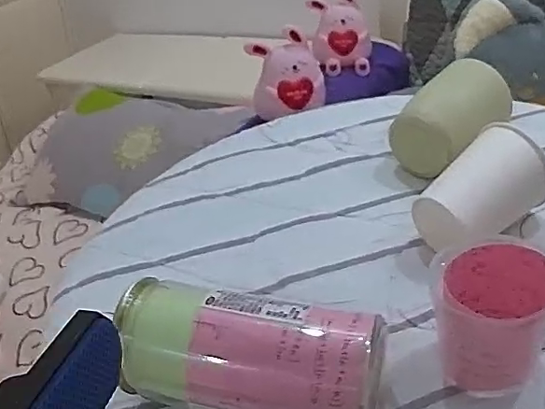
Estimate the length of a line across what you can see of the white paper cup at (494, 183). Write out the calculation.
Actual size ≈ 10.5 cm
Opposite edges: (427, 245), (537, 145)
Size in the image = √((537 − 427)² + (245 − 145)²) = 149 px
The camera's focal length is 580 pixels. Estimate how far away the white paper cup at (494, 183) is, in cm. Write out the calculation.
Depth = focal length × actual size / size in the image = 580 × 10.5 / 149 = 40.9 cm
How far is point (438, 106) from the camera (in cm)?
47.3
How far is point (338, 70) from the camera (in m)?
1.08
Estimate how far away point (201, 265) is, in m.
0.40
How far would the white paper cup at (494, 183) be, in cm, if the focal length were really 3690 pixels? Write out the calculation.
Depth = focal length × actual size / size in the image = 3690 × 10.5 / 149 = 260.0 cm
